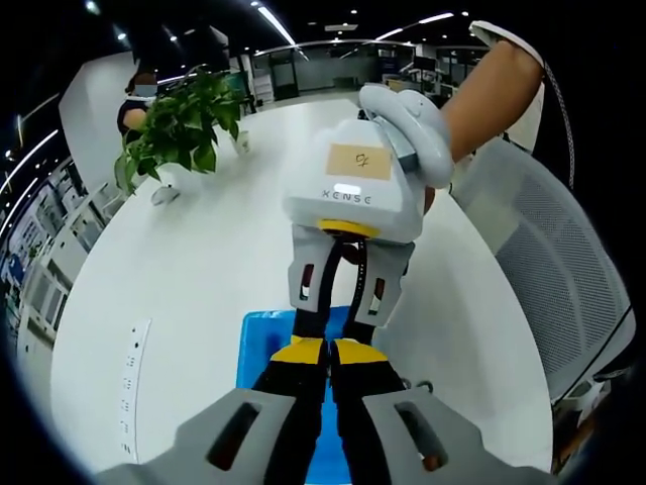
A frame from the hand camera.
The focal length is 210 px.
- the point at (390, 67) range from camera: 384.5 cm
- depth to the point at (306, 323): 15.0 cm
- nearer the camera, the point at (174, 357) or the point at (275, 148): the point at (174, 357)
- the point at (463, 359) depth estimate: 17.8 cm
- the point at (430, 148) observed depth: 7.6 cm
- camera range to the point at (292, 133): 76.6 cm
